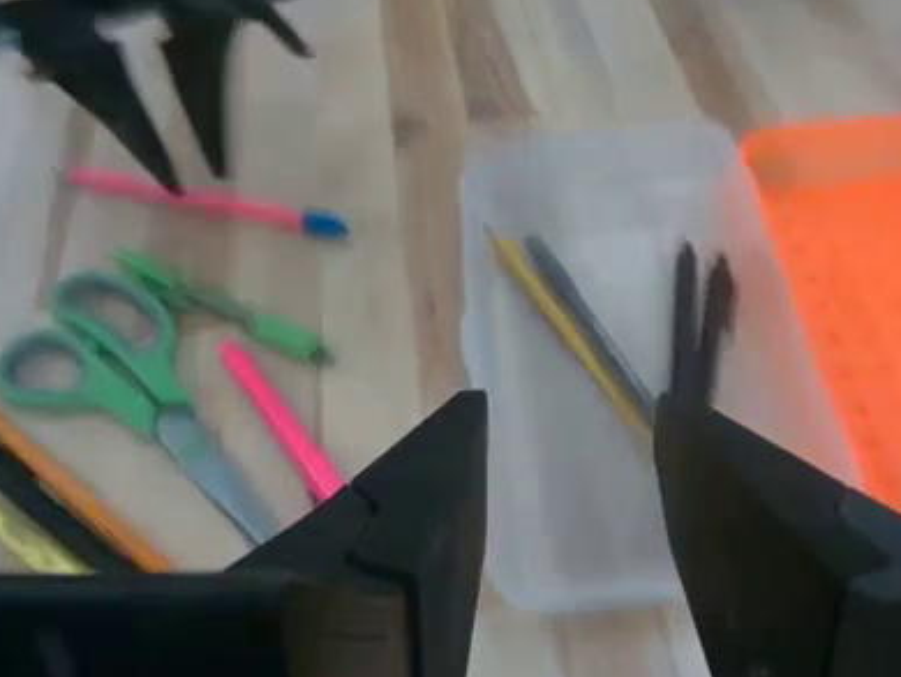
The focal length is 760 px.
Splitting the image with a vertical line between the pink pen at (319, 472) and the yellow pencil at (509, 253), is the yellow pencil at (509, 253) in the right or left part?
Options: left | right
right
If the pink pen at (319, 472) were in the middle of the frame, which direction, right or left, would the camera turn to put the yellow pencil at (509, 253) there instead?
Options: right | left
right
